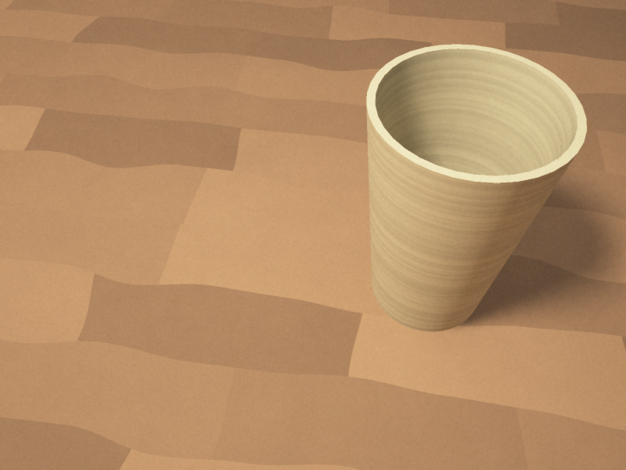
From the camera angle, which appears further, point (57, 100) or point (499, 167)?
point (57, 100)

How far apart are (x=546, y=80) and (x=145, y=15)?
1.074ft

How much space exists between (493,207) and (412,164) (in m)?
0.030

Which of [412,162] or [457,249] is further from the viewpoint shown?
[457,249]

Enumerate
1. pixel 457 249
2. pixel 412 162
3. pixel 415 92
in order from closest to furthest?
pixel 412 162 < pixel 457 249 < pixel 415 92

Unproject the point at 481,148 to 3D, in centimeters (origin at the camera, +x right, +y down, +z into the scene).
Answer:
(7.1, -3.7, 24.5)

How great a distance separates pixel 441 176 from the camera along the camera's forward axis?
177 mm

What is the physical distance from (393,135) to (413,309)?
0.075 meters

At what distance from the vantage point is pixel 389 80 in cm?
21.3

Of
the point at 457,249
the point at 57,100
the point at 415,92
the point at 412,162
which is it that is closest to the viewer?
the point at 412,162

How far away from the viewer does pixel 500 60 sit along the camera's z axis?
8.59 inches

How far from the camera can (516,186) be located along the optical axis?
0.579 ft

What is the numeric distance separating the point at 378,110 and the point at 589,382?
150 millimetres

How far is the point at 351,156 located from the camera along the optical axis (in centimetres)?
33.9

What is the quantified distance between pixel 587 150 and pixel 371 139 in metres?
0.203

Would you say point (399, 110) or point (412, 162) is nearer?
point (412, 162)

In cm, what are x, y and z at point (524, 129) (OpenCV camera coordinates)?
(8.2, -4.1, 22.5)

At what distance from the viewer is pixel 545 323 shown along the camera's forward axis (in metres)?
0.268

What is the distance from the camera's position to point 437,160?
0.256 m

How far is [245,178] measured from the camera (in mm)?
326

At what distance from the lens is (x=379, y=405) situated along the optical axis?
24.2 cm

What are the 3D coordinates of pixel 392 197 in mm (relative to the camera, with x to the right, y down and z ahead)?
(28, -13, 202)

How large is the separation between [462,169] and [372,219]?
0.173ft
